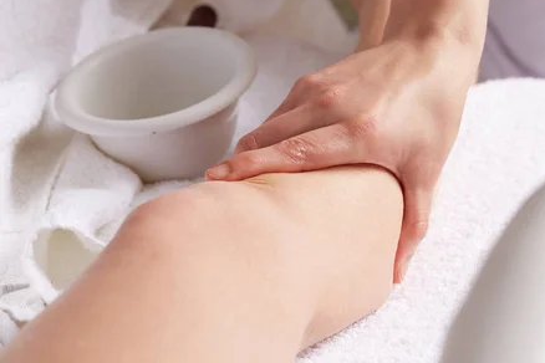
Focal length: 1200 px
Operator: Check whether the distance from the camera to the white bowl rim at pixel (161, 121) is below 13 in.
Robot: no
Operator: i need the depth for the spot at (6, 138)
Robot: The camera is 28.1 in from the spot at (6, 138).
Operator: I want to know how far the white ceramic jar at pixel (159, 100) is from the camera.
Robot: Looks like 31.1 in.
Operator: I'd like the distance from the camera to the spot at (46, 10).
Robot: Maybe 32.0 in.
Operator: Which sits closer to the camera, the spot at (10, 37) or the spot at (350, 157), in this frame?
Robot: The nearer one is the spot at (350, 157).
Operator: Say how far the white bowl rim at pixel (161, 121) is from the spot at (10, 37).
Robot: About 6.0 in.
Operator: How much is the distance from the spot at (350, 157) to the white ceramic jar at pixel (159, 100)?
Robot: About 8.3 in.
